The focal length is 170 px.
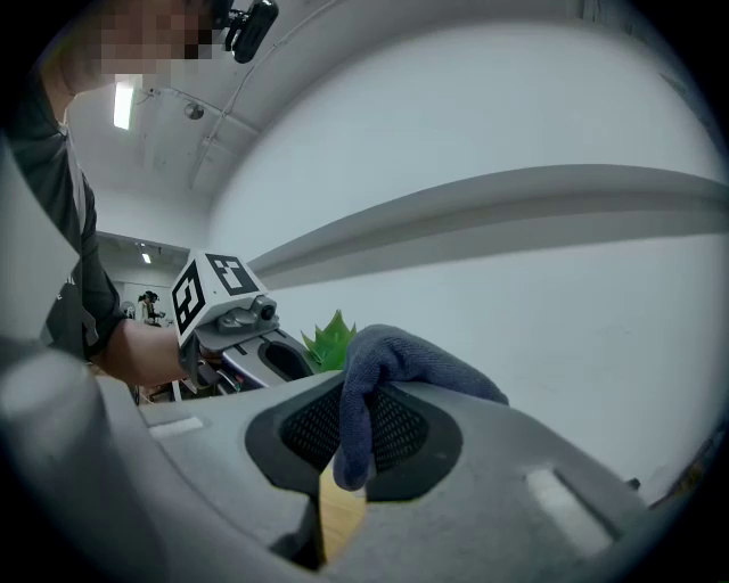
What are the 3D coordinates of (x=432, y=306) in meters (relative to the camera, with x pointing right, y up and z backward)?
(0.216, -0.056, -0.509)

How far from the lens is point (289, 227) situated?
0.668m

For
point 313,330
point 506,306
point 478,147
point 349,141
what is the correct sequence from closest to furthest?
point 478,147 < point 506,306 < point 349,141 < point 313,330

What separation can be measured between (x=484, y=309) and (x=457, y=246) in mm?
202

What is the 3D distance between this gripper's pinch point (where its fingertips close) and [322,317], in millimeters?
671

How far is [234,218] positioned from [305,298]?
3.491ft

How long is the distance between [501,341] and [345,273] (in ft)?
1.933

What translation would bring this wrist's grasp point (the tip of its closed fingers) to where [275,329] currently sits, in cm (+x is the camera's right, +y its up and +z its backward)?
(-9.7, 0.4, -8.4)

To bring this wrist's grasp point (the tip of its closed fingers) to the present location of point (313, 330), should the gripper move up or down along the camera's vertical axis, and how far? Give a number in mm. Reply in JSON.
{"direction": "down", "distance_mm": 144}

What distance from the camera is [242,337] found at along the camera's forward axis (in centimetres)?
13.9

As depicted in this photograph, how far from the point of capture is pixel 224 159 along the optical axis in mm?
1523

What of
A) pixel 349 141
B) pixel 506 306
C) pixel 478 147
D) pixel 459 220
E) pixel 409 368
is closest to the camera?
pixel 409 368

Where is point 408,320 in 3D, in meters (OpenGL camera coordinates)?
(0.150, -0.104, -0.546)

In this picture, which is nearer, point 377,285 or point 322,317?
point 377,285

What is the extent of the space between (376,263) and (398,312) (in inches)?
7.67

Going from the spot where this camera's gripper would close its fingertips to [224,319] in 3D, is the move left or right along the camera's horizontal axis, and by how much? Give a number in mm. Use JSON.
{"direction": "left", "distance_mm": 117}

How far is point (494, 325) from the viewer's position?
406mm

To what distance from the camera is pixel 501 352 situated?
0.387m

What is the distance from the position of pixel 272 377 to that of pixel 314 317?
67.3cm

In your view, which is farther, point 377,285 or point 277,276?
point 277,276

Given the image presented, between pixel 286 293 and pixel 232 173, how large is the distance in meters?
1.961

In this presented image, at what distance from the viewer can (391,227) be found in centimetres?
58.6

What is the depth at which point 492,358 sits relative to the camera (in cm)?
39.9

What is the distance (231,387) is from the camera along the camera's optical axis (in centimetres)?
13.0

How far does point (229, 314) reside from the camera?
13.7 centimetres

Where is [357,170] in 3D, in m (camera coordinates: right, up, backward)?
(-0.018, 0.393, -0.503)

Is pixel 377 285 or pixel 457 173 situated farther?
pixel 377 285
